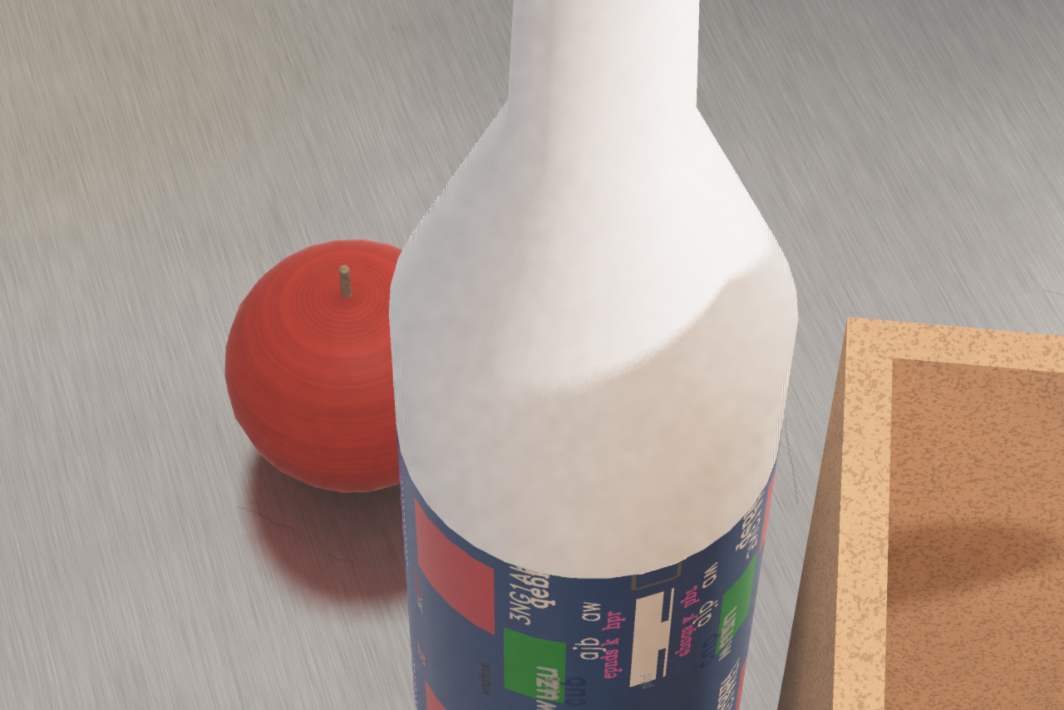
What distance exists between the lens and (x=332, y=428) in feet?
2.022

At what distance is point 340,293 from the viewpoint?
0.621m

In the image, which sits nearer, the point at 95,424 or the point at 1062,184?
the point at 95,424

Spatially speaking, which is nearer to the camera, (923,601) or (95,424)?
(923,601)

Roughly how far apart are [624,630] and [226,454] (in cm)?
20.7

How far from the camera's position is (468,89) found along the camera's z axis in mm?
743

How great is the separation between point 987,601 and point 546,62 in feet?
0.484

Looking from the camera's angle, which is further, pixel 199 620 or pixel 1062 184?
pixel 1062 184

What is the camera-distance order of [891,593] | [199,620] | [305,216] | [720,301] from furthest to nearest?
[305,216], [199,620], [891,593], [720,301]

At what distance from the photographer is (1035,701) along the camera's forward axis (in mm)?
499

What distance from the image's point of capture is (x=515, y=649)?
1.626 feet

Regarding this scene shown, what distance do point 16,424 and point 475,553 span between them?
0.235m

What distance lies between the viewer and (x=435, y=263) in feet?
1.450

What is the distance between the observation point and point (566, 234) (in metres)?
0.416

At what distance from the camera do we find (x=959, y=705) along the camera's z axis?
50.4 centimetres

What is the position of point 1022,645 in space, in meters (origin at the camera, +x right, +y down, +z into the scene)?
(0.095, 0.056, 0.482)

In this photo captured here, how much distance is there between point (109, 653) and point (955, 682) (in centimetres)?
23.3

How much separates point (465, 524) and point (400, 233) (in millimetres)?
252

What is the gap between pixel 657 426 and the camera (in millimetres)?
436

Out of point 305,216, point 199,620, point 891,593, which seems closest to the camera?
point 891,593

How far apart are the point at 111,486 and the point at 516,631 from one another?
0.202 m

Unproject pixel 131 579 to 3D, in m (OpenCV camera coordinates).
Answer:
(-0.103, 0.058, 0.642)

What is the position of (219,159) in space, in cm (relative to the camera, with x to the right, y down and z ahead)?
(-9.1, -5.7, 72.7)
